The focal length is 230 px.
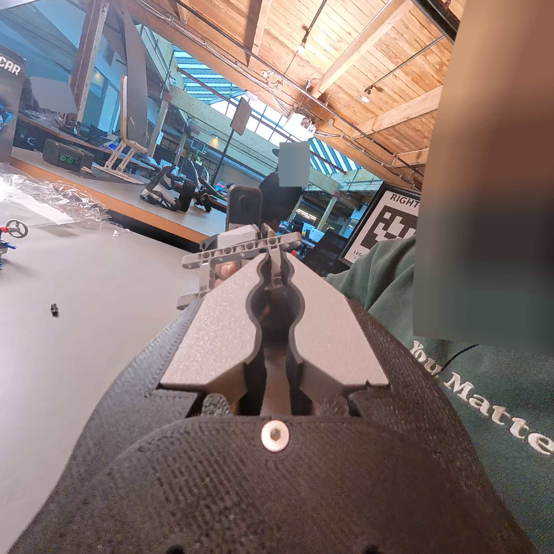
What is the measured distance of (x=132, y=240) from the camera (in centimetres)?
55.8

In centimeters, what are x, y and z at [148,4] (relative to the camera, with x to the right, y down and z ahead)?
(-208.5, -440.5, 376.1)

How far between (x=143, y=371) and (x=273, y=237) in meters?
0.111

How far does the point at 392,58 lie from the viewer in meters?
3.106

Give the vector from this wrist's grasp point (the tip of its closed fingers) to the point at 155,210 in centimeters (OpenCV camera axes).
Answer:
(-35.0, -17.7, 51.9)

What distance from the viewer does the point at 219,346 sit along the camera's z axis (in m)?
0.075

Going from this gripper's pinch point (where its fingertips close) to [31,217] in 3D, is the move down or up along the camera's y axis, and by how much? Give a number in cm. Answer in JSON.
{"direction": "up", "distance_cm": 8.7}

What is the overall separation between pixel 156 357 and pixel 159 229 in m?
0.668

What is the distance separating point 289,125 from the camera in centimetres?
450.0

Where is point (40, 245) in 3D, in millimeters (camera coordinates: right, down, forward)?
(-374, -50, 368)

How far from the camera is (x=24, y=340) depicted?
21.1cm

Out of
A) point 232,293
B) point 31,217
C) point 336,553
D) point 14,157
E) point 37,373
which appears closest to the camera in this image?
point 336,553

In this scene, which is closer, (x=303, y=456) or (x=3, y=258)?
(x=303, y=456)

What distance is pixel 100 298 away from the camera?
0.313 metres

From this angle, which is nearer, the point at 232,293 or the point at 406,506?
the point at 406,506

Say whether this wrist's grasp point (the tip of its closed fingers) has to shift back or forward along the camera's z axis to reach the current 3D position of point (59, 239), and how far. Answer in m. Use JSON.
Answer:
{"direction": "forward", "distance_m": 0.257}

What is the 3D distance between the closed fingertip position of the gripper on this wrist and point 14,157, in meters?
0.742

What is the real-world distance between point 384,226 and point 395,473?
817 mm

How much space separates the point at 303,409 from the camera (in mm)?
260

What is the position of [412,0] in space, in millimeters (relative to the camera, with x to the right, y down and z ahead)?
(1081, -2203, 1852)

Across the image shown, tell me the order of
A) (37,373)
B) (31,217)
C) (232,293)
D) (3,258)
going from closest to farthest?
(232,293)
(37,373)
(3,258)
(31,217)

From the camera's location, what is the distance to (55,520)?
0.137ft

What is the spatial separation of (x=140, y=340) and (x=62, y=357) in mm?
70

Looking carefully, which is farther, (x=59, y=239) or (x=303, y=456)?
(x=59, y=239)

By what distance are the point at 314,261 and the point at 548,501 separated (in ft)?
4.242

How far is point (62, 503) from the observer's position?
0.143 feet

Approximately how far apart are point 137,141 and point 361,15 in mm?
3437
